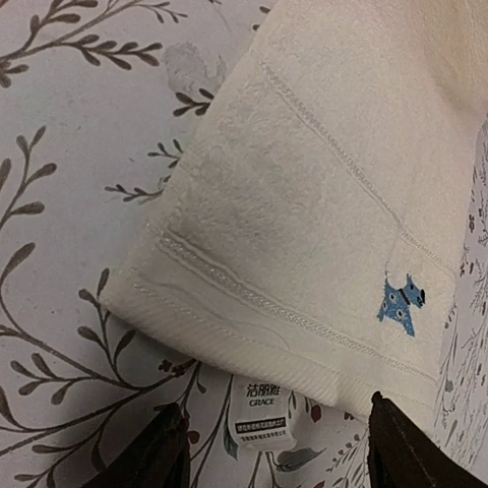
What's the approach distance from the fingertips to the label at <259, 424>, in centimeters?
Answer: about 1.5 centimeters
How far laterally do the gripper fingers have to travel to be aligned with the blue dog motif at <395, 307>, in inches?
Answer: right: 2.4 inches
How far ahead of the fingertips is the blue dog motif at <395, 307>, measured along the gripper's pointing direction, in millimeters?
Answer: about 77 millimeters
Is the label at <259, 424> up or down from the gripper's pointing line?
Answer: down
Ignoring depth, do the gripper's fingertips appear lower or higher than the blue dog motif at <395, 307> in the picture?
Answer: lower
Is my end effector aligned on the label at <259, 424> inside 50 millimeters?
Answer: yes
